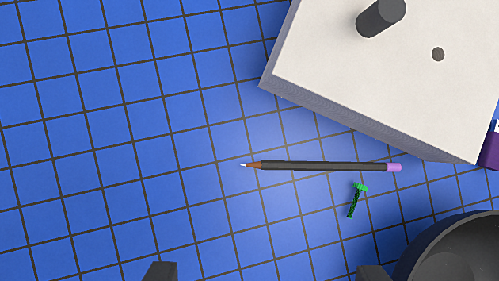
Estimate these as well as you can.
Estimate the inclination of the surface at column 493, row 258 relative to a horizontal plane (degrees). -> 36
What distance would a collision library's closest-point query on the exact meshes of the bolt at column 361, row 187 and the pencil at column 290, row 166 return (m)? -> 0.009
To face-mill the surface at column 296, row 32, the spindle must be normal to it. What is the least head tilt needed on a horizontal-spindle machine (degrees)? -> 90
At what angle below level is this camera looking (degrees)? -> 81
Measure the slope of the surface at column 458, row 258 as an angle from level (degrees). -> 2
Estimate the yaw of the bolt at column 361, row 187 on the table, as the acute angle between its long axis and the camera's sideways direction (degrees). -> 68
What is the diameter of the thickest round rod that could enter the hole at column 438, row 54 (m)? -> 0.010
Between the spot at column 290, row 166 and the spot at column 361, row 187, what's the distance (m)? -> 0.062
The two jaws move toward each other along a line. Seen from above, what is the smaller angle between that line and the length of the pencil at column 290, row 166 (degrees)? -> 0
